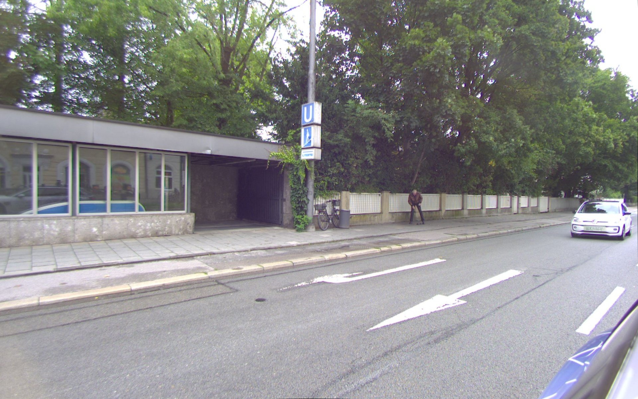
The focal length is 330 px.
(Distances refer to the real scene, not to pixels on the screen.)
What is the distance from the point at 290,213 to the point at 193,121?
5220 millimetres

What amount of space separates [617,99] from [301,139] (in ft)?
132

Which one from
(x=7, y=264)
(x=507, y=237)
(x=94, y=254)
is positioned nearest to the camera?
(x=7, y=264)

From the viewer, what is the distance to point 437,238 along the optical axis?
11.7 m

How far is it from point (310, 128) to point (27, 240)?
821cm

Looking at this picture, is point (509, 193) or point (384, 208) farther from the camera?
point (509, 193)

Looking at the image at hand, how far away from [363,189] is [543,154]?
2223cm

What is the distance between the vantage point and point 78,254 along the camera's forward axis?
703cm

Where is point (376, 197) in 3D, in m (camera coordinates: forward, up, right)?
(15.55, -0.09, 2.94)

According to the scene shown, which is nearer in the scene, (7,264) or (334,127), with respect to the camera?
(7,264)

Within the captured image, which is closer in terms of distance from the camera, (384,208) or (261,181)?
(261,181)

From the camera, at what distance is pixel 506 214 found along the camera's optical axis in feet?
80.2

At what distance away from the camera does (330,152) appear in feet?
43.4

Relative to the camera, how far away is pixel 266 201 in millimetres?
13367

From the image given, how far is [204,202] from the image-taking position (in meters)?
14.5

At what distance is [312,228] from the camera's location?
12125mm

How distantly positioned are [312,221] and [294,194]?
1128 millimetres

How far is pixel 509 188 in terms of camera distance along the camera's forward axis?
3071cm

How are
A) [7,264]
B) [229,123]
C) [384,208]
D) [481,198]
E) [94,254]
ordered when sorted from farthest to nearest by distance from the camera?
[481,198] > [384,208] > [229,123] > [94,254] > [7,264]

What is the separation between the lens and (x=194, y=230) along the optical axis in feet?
33.9

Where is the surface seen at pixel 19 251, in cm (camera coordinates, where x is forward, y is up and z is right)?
(715, -117, -640)

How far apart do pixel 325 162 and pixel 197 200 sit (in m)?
5.80

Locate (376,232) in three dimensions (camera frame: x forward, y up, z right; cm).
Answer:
(1218, -131, 229)
